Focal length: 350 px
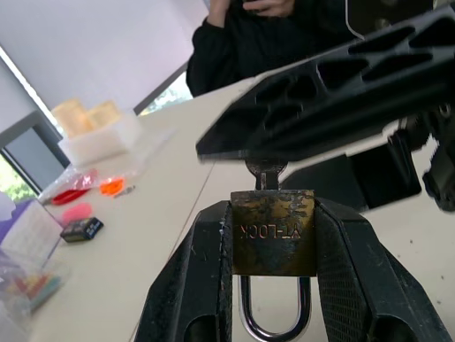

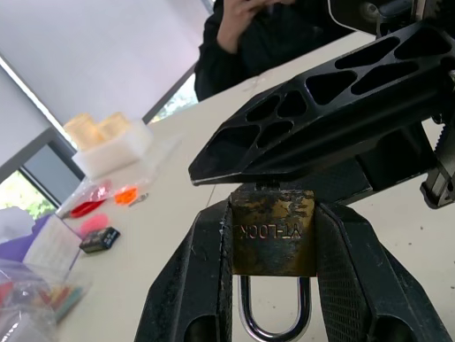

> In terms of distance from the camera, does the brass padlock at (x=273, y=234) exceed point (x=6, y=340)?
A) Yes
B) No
B
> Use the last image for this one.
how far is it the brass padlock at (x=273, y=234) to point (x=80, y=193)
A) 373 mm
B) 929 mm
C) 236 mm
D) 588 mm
D
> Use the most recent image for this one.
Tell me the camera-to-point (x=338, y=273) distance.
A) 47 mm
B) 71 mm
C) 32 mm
B
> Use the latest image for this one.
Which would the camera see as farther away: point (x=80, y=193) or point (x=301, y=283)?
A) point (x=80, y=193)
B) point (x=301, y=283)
A
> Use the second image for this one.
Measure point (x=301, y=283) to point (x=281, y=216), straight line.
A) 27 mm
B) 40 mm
A
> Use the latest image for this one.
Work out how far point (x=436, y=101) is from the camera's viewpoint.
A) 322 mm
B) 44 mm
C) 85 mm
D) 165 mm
C
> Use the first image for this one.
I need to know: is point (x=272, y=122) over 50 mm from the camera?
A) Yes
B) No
A
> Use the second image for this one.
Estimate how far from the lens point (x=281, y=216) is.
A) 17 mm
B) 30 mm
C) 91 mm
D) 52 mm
C
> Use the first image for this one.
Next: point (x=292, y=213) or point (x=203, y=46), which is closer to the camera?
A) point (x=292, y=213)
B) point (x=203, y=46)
A
